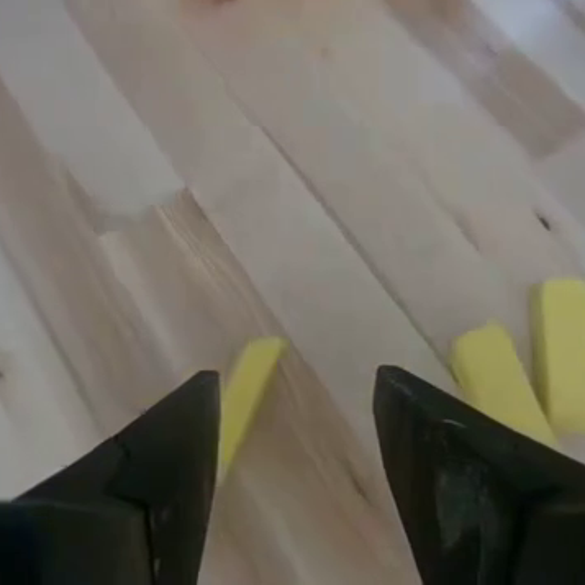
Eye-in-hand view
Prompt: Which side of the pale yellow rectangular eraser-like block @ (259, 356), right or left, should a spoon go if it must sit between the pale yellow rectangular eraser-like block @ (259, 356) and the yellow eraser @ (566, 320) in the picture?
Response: right

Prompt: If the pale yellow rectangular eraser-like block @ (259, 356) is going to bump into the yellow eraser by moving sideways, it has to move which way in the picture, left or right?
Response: right

